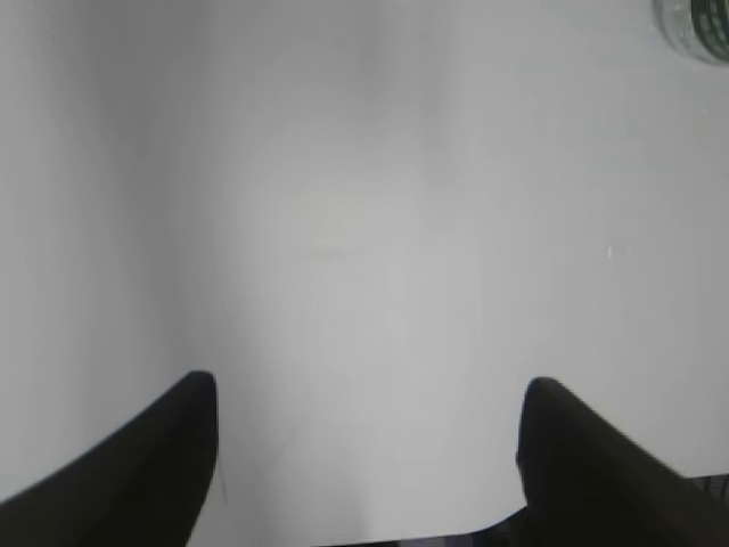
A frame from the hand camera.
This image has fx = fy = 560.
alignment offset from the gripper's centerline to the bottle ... right: 13.5 centimetres / up: 8.1 centimetres
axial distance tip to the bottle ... 15.7 centimetres
